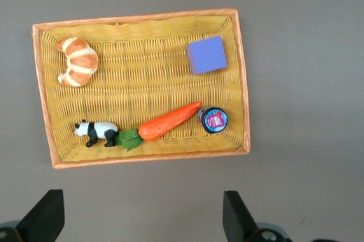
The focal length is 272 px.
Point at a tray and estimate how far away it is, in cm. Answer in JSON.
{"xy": [47, 101], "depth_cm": 53.1}
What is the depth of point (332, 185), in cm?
60.9
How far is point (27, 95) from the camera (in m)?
0.585
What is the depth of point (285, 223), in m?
0.614
